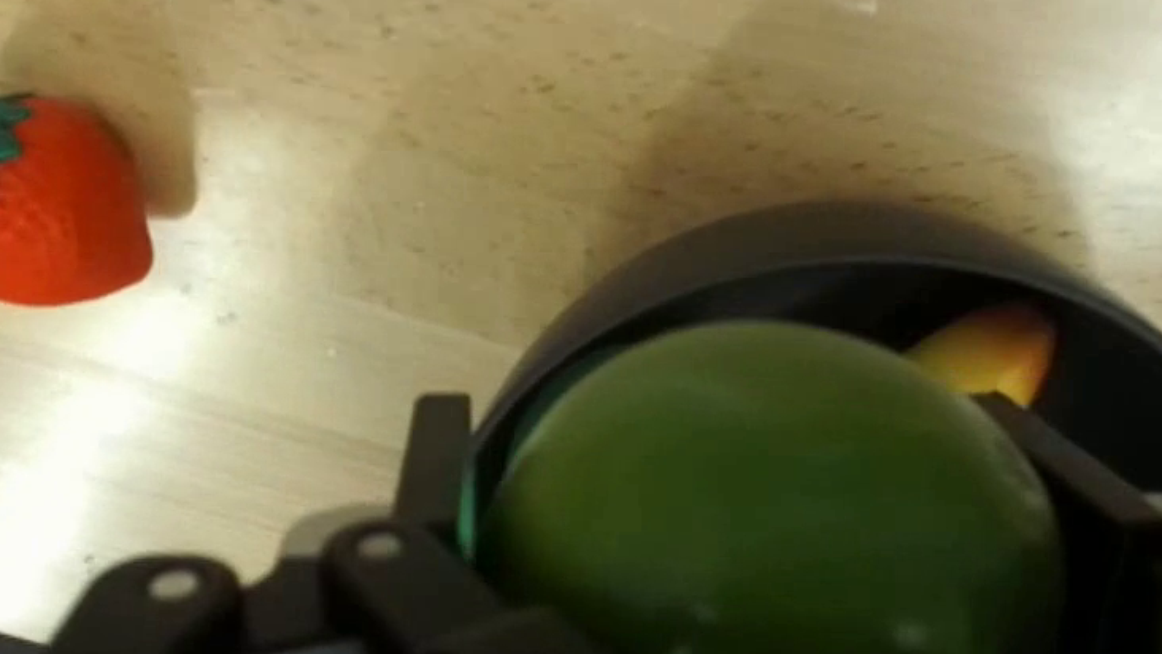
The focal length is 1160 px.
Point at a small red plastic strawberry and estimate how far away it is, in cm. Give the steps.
Pixel: (56, 211)
Edges: (13, 96), (41, 305)
Span in the image = √((41 - 13)² + (305 - 96)²) = 211 px
Physical span ≈ 4.4 cm
Distance = focal length × physical span / span in the image = 1160 × 4.4 / 211 = 24.2 cm
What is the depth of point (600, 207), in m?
0.27
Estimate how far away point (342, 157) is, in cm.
26.6
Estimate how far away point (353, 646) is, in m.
0.11
